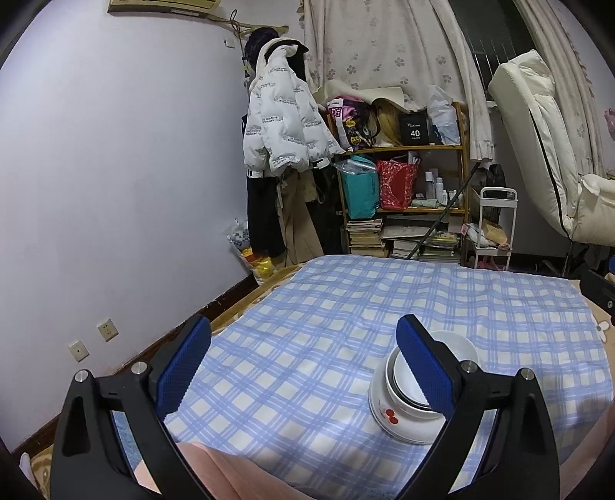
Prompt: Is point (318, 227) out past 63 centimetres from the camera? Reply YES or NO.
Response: YES

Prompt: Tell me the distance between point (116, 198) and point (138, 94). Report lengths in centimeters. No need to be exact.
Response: ~56 centimetres

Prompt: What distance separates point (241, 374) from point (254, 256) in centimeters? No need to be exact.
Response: ~99 centimetres

